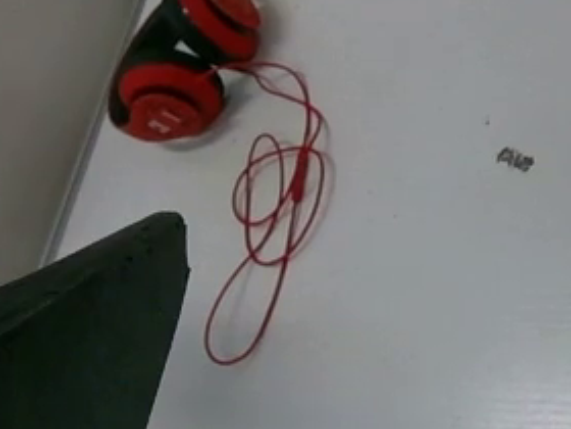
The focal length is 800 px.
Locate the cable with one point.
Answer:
(278, 197)

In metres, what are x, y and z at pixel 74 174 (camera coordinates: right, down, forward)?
(-0.226, -0.046, 0.936)

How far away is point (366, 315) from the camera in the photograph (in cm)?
53.7

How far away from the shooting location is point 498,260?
1.547ft

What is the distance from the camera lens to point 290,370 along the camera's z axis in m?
0.572

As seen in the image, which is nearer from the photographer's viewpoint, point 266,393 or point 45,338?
point 45,338

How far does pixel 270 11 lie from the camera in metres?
0.755

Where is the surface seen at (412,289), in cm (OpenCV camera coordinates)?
(8.2, 4.8, 51.4)

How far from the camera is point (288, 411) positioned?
560mm

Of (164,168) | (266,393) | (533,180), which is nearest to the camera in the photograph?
(533,180)

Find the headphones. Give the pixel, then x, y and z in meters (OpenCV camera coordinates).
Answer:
(192, 60), at (-0.079, -0.134, 0.713)

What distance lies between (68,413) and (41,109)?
0.897 metres

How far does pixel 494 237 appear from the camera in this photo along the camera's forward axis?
0.479 m

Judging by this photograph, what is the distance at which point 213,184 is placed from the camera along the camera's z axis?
2.367ft

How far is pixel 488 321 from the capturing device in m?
0.463

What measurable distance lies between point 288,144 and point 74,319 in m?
0.555

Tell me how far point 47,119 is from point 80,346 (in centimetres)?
89.6
